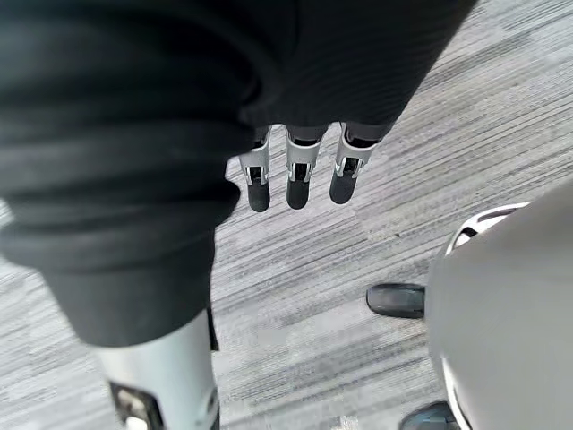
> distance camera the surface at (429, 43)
Approx. 6.5 centimetres.
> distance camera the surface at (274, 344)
Approx. 58.2 centimetres.
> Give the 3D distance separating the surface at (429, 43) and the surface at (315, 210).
Approx. 57.2 centimetres.
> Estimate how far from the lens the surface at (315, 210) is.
Approx. 63.5 centimetres.
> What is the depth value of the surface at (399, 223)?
Approx. 58.9 centimetres.
